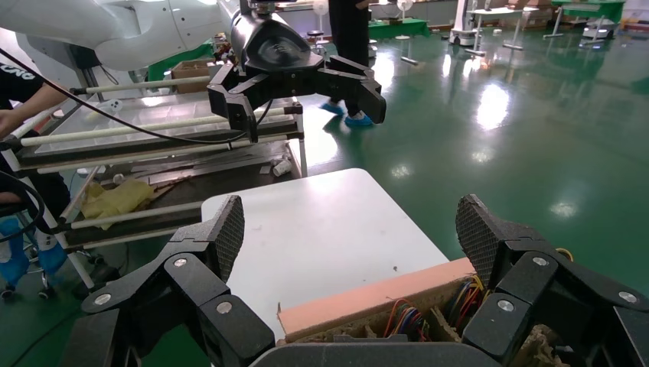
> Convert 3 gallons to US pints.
24 US pints, taking US gallons
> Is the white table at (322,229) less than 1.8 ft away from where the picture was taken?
No.
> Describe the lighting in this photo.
Bright, with glare reflecting off the floor
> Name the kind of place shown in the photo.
An indoor workshop or factory-like space
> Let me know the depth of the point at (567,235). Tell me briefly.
Somewhere near 6.3 ft.
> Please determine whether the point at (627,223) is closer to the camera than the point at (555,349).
No.
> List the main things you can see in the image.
Black robot grippers, a white tabletop, an open cardboard box with coloured wires, a metal-framed rack or cart, and people in blue shoe covers.
